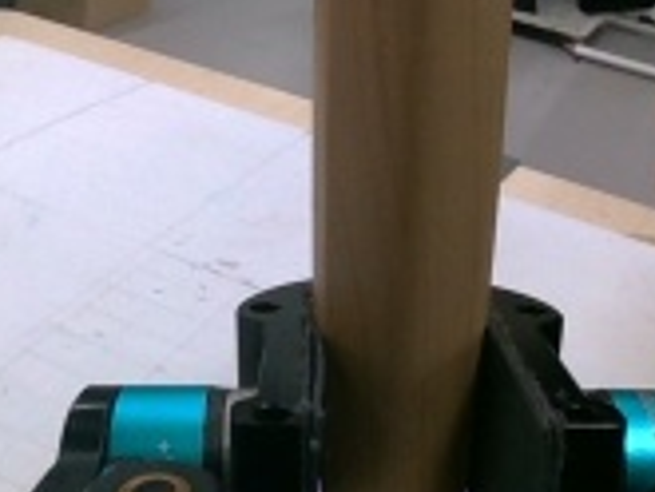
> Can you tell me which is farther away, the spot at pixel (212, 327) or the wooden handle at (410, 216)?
the spot at pixel (212, 327)
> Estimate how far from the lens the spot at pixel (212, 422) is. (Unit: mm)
84 mm
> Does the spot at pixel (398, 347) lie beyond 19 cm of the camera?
no
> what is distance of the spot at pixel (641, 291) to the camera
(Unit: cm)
48 cm
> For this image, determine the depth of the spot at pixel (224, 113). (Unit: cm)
59 cm
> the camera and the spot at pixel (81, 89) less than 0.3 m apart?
no
